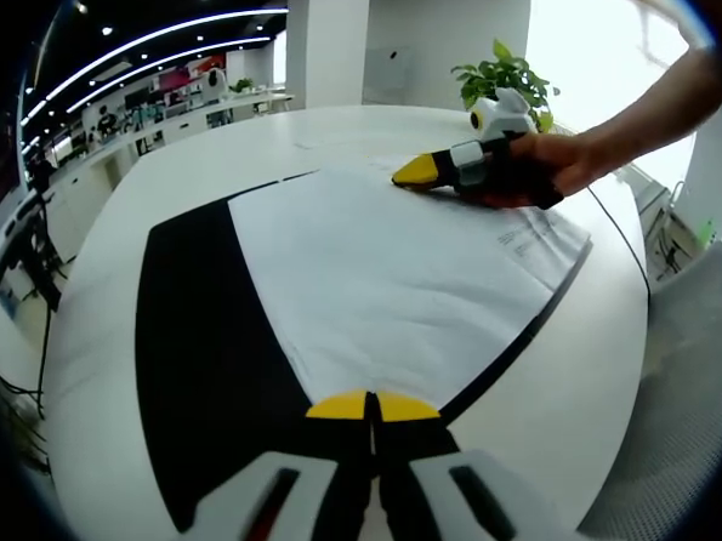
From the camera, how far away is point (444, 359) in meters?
0.133

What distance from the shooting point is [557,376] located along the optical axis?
0.400ft

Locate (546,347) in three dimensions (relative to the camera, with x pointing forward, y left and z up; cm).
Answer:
(13.9, -13.0, -5.4)

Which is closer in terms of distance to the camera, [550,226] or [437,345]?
[437,345]

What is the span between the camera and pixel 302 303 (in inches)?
6.41

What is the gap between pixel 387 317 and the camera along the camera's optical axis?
0.156 metres

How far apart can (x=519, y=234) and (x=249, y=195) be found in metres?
0.307

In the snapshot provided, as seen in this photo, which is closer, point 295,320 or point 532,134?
point 295,320

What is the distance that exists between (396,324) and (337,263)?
67 mm

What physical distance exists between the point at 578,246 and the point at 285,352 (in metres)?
0.316

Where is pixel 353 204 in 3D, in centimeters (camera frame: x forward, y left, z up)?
(25.5, 0.8, 6.7)

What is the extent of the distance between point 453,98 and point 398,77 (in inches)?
33.32

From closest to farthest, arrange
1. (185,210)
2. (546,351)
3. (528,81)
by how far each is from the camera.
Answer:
(546,351) < (185,210) < (528,81)

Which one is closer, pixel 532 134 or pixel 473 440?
pixel 473 440

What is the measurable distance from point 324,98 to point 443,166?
281.6 centimetres

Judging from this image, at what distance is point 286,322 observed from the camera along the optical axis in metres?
0.152

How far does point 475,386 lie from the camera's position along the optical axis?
0.123m

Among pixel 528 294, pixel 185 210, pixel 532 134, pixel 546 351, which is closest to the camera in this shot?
pixel 546 351

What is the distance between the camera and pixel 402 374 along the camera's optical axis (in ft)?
0.420

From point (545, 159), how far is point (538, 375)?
21.5 centimetres

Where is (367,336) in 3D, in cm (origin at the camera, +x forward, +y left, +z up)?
(14.6, -0.3, -3.8)

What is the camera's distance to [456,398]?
118 millimetres

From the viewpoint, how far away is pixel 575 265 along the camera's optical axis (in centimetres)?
20.8
